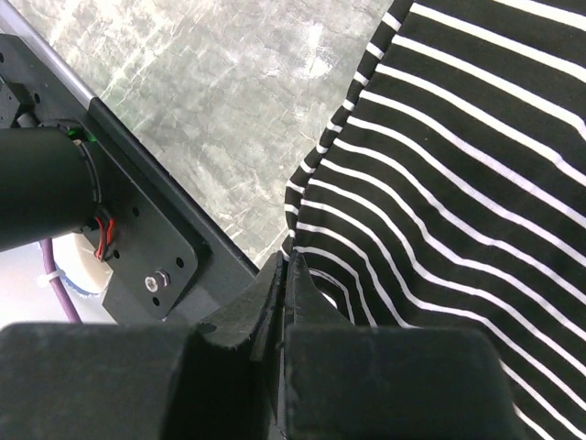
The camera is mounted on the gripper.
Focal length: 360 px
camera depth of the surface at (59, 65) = 21.9 cm.
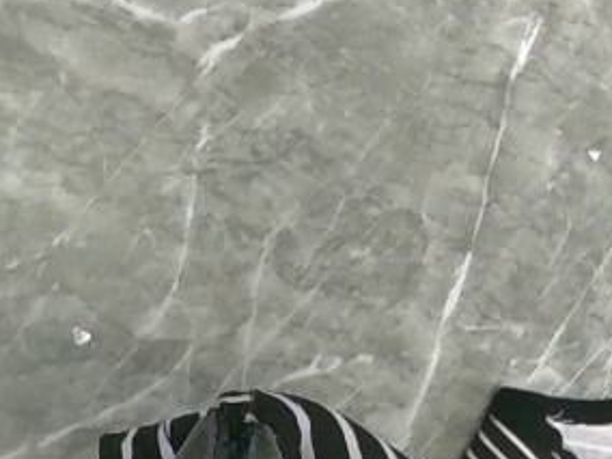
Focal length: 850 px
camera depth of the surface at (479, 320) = 38.0 cm.
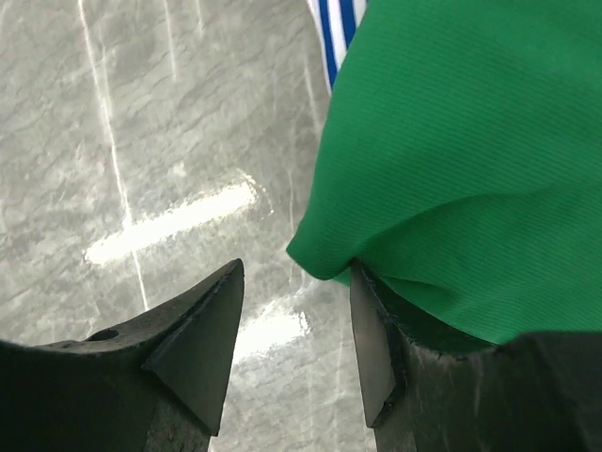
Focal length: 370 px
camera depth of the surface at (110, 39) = 19.1 cm.
